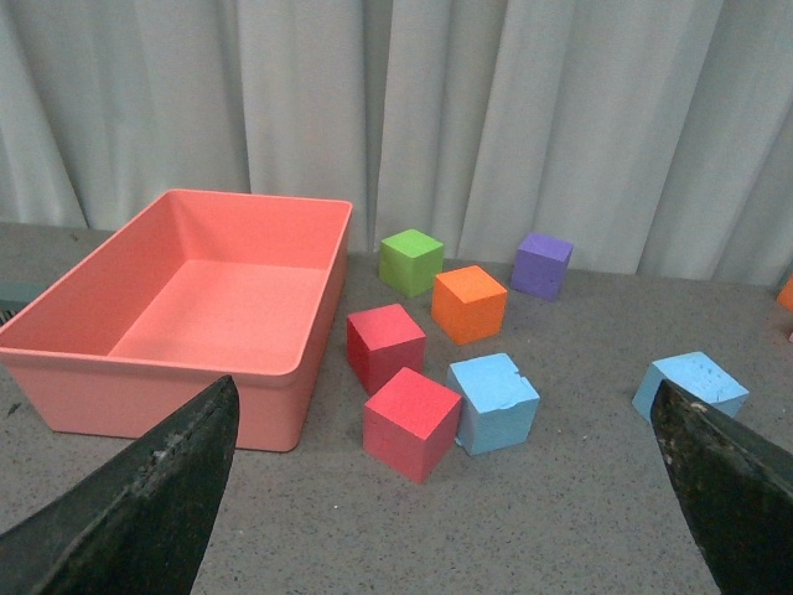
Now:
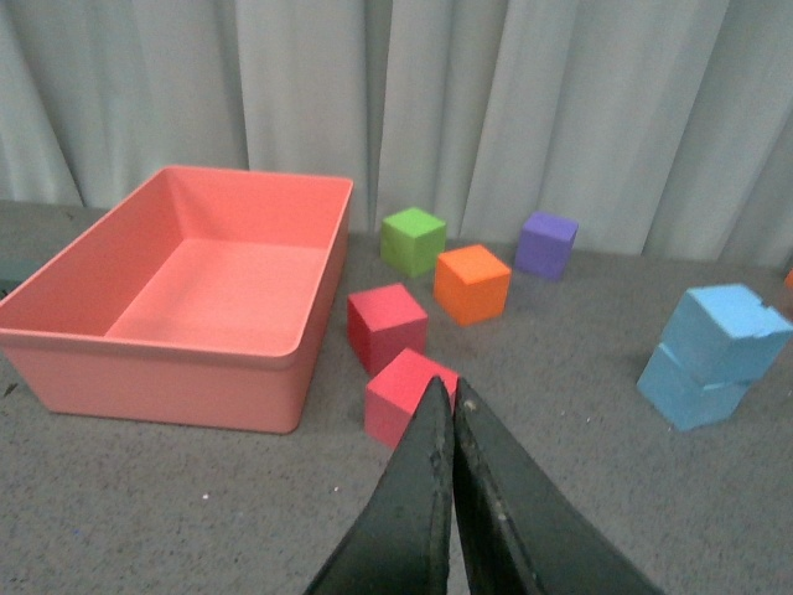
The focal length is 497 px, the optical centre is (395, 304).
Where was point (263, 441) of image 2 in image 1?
[263, 460]
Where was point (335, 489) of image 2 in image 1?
[334, 506]
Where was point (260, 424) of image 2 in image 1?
[261, 442]
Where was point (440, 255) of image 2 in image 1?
[438, 276]
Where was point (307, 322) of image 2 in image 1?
[307, 342]
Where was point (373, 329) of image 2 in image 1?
[372, 348]
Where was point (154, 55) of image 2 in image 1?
[159, 82]
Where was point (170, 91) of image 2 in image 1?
[174, 116]
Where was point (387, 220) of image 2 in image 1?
[385, 240]
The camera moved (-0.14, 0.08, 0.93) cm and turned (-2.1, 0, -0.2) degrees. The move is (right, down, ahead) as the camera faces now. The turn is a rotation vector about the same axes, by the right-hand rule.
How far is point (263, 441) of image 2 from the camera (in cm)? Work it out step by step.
Same point in image 1: (263, 460)
Lens distortion: small
Corrected for the turn = (263, 460) rotated by (2.1, 0, 0.2) degrees = (264, 440)
Disparity in x = 264 - 263 = 1 px, too small to triangulate
Depth ≈ 41.3 cm
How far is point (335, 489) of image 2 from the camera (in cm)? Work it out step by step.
Same point in image 1: (334, 506)
Lens distortion: small
Corrected for the turn = (334, 506) rotated by (2.1, 0, 0.2) degrees = (334, 485)
Disparity in y = 485 - 489 = -4 px, too small to triangulate
Depth ≈ 38.1 cm
